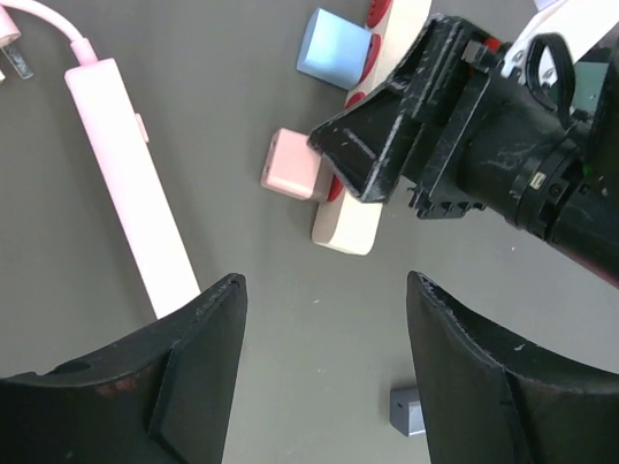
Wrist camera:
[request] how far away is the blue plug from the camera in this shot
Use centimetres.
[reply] 30.9
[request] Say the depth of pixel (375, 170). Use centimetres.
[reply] 23.8
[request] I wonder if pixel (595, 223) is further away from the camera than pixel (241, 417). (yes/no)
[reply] No.
